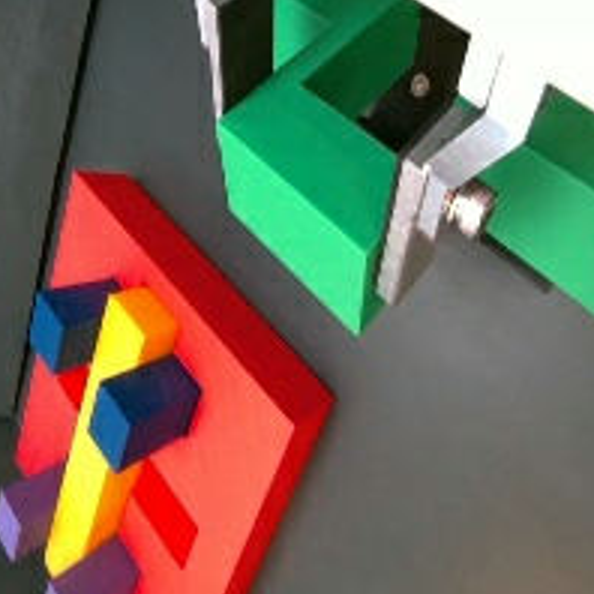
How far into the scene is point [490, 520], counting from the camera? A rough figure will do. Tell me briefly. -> Looking through the camera, point [490, 520] is about 0.27 m away.
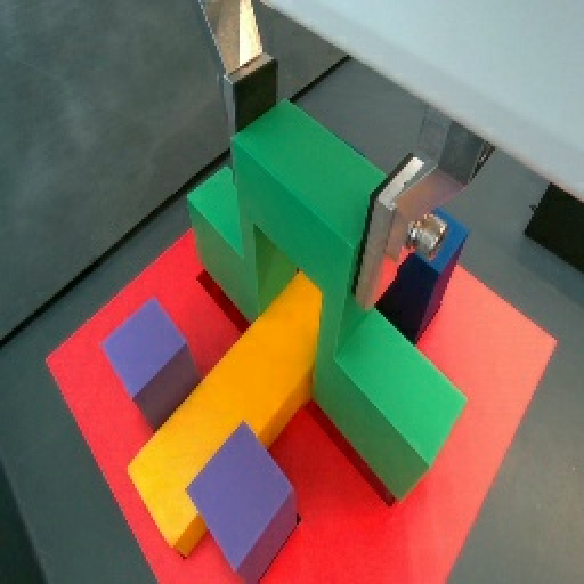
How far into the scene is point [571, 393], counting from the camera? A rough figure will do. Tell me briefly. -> Looking through the camera, point [571, 393] is about 0.26 m away.
